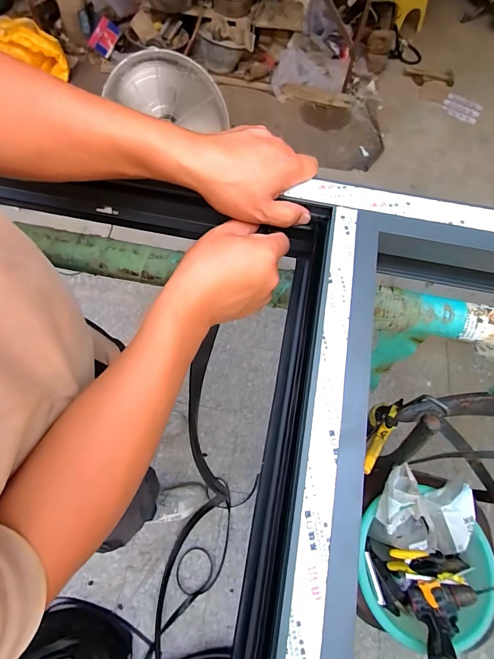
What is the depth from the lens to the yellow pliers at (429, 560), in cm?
83.8
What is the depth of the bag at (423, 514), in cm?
81.6
